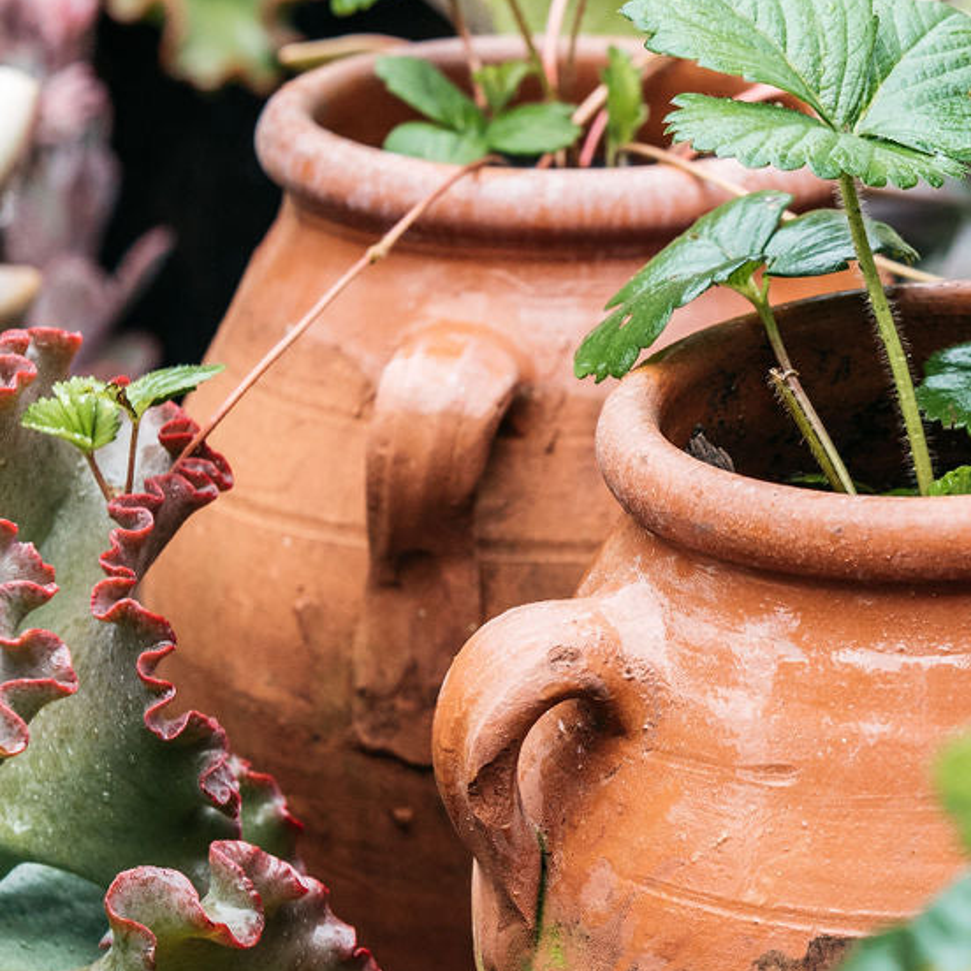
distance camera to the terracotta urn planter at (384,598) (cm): 92.4
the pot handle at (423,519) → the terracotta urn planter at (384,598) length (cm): 2.5
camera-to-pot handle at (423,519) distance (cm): 91.0
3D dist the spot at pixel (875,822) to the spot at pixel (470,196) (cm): 24.1
